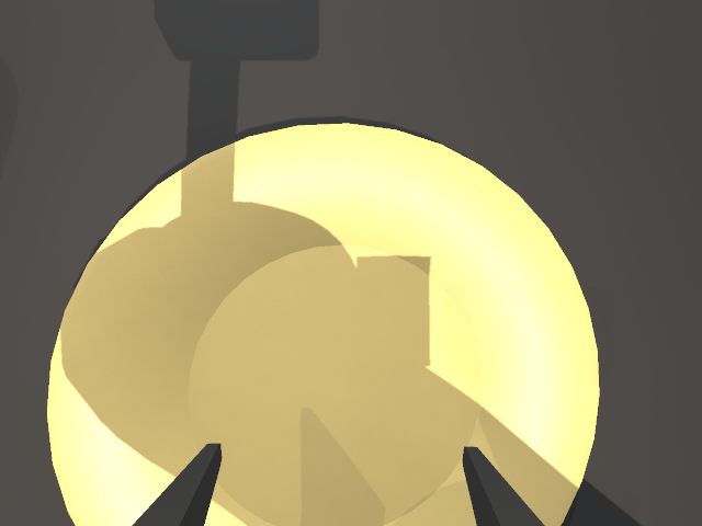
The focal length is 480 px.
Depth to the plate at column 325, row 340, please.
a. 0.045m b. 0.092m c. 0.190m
c
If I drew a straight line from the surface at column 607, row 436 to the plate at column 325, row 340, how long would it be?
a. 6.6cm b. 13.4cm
b
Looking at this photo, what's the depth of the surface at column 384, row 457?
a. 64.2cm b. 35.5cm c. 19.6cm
c
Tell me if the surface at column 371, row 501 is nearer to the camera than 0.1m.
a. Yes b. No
b
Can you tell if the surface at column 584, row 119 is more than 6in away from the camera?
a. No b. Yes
b
